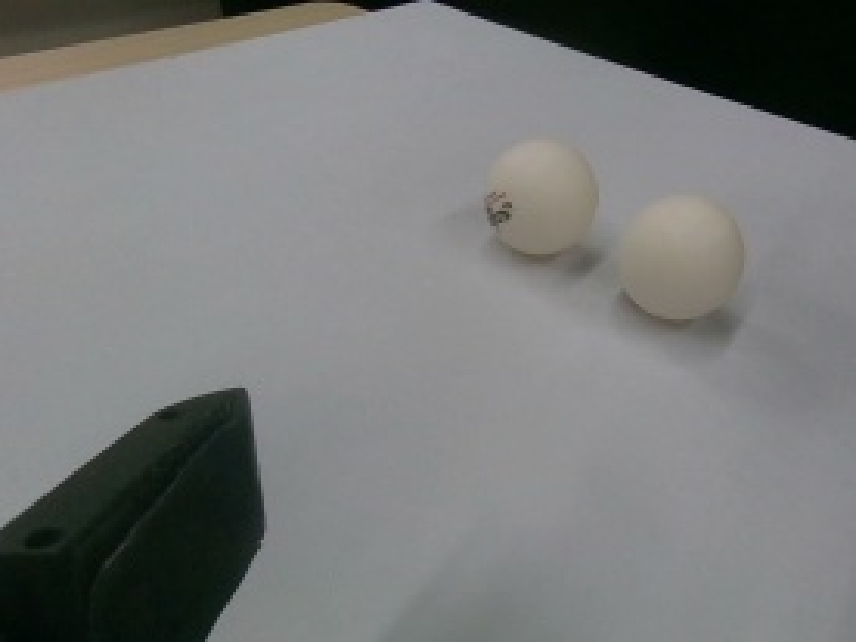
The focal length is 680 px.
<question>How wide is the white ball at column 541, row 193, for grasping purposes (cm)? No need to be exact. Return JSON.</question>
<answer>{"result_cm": 4}</answer>
